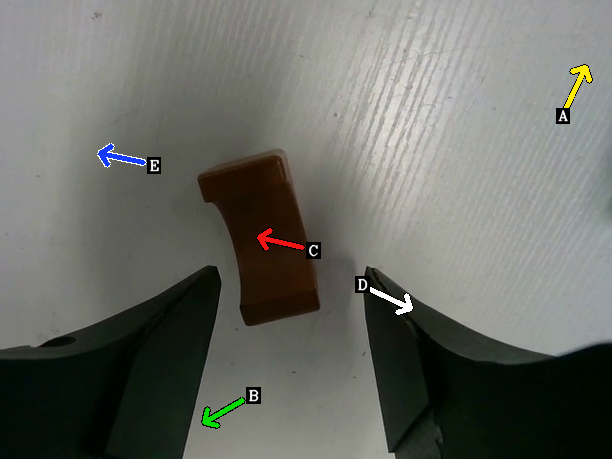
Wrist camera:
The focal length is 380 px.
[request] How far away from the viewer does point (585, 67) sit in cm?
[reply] 14.5
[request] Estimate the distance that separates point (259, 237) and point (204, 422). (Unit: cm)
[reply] 11.0
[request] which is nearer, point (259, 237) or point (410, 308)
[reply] point (410, 308)
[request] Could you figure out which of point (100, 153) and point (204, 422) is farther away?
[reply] point (204, 422)
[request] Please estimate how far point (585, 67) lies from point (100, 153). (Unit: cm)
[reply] 19.5
